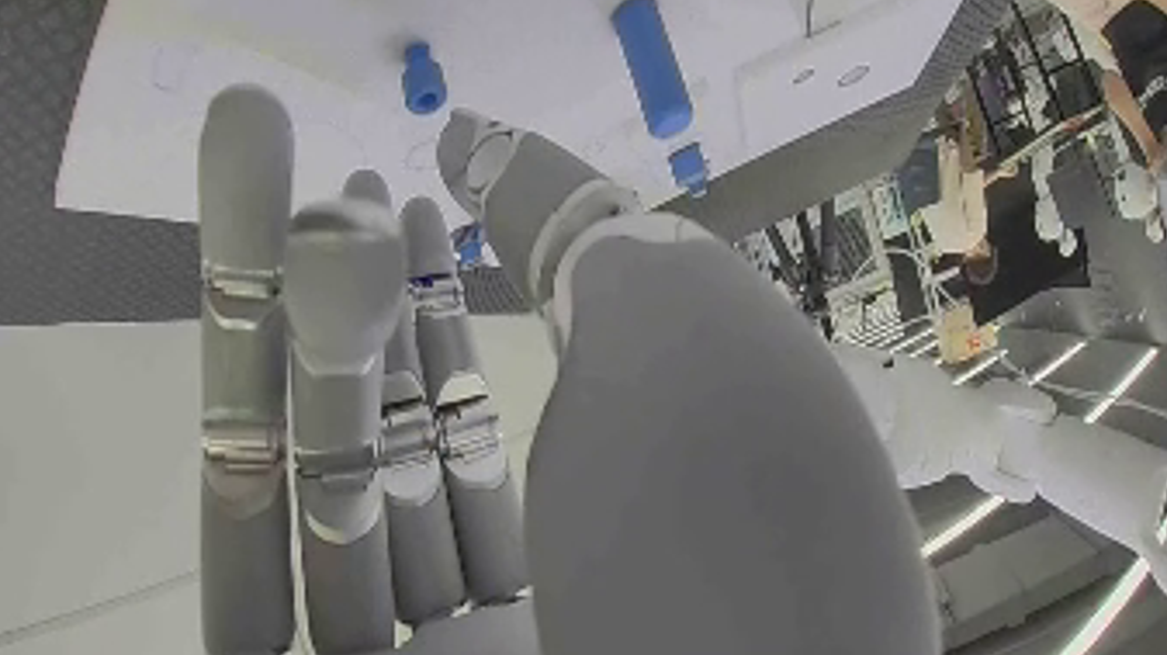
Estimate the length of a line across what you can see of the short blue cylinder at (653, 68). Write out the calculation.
Real size ≈ 4.1 cm
Opposite edges: (631, 1), (674, 132)
Apparent size = √((674 − 631)² + (132 − 1)²) = 138 px
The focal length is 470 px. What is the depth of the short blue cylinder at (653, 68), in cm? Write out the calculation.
Depth = focal length × real size ÷ apparent size = 470 × 4.1 ÷ 138 = 14.0 cm
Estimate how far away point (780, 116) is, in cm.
28.0
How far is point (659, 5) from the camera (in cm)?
15.4
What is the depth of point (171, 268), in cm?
22.0
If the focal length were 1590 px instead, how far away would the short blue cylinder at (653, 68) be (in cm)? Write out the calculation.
Depth = focal length × real size ÷ apparent size = 1590 × 4.1 ÷ 138 = 47.2 cm
